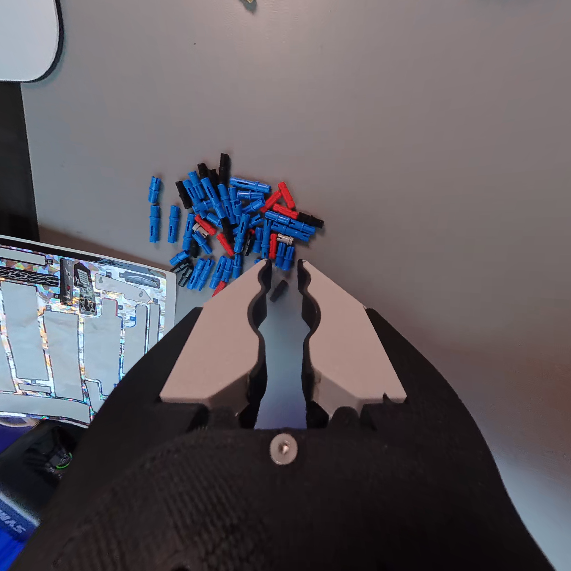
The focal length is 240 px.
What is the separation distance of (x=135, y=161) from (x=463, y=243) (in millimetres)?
204

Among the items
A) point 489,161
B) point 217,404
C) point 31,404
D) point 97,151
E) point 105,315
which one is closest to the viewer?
point 217,404

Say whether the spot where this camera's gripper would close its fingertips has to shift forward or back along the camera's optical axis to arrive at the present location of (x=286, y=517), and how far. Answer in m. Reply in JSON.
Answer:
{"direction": "back", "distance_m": 0.111}

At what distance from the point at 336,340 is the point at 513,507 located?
0.050 meters

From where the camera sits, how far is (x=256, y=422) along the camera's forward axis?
201 millimetres

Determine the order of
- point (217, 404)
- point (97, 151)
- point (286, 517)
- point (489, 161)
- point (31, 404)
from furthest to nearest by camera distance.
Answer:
point (31, 404)
point (97, 151)
point (489, 161)
point (217, 404)
point (286, 517)

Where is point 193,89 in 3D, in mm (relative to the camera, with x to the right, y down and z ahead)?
(-51, -109, 133)

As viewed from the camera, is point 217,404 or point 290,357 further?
point 290,357

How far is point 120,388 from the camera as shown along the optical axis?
0.216ft

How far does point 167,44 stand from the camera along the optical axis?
0.419ft

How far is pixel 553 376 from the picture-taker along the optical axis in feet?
0.513

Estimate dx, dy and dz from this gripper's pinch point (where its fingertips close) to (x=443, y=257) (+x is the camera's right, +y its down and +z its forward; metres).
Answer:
(0.094, -0.002, -0.009)

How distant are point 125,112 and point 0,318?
168mm

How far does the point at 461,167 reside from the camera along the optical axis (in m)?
0.128

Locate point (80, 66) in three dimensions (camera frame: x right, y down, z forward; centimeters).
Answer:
(-11.6, -12.4, 13.6)

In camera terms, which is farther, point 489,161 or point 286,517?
point 489,161

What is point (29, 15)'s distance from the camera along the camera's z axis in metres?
0.128

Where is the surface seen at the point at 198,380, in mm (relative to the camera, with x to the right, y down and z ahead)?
(-25, 27, 68)

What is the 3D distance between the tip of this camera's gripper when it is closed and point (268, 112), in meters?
0.084

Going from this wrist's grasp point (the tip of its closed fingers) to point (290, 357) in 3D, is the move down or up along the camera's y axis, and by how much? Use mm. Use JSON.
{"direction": "down", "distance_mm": 68}

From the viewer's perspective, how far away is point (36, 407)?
202mm

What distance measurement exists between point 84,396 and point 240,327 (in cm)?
20.5

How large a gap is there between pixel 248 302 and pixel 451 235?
4.89 inches

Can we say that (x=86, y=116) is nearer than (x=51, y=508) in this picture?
No

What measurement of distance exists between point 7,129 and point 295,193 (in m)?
0.188

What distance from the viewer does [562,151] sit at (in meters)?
0.121

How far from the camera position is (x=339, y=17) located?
0.116m
